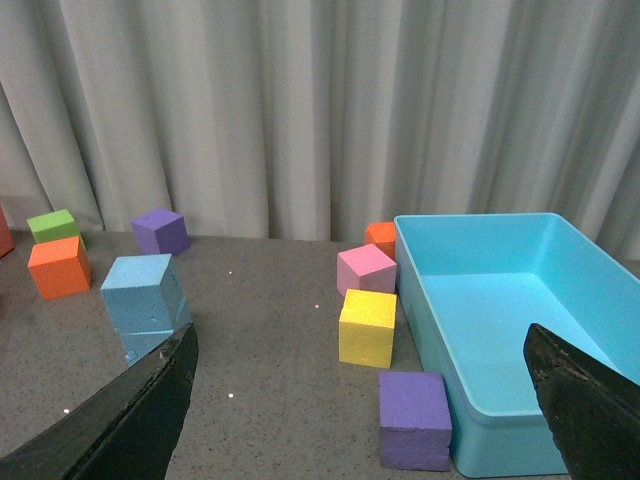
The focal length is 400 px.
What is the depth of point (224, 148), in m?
0.63
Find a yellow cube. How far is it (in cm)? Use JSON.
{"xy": [367, 317], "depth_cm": 43.7}
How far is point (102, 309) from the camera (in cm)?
54.7
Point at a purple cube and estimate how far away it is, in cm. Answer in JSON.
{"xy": [414, 407], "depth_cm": 34.0}
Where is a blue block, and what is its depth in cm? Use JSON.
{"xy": [141, 290], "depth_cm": 38.9}
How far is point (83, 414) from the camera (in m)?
0.07
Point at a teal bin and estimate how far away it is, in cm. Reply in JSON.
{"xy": [481, 277], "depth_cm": 60.6}
